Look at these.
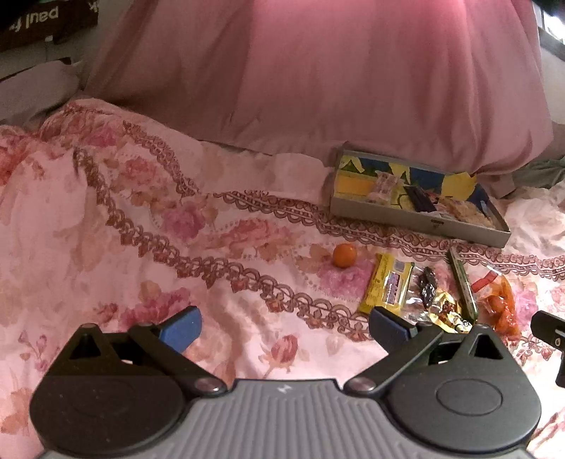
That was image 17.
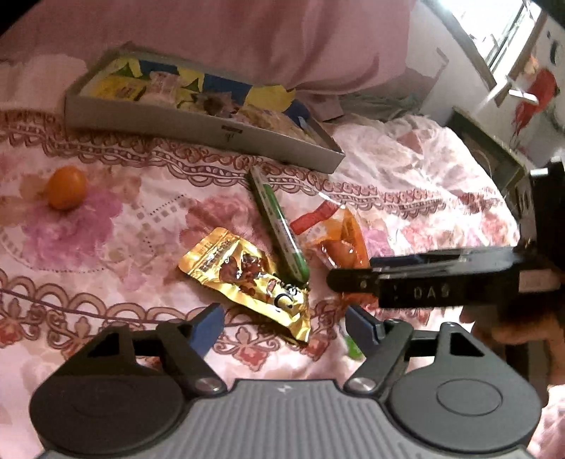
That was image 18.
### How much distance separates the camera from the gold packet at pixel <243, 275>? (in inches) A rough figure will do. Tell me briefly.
About 7 inches.

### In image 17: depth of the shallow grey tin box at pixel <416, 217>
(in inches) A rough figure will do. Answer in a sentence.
It's roughly 15 inches from the lens.

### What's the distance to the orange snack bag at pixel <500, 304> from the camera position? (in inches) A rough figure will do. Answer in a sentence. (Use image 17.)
Its depth is about 10 inches.

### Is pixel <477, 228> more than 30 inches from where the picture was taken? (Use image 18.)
no

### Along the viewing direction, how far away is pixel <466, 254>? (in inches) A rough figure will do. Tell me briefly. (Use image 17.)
Estimated at 14 inches.

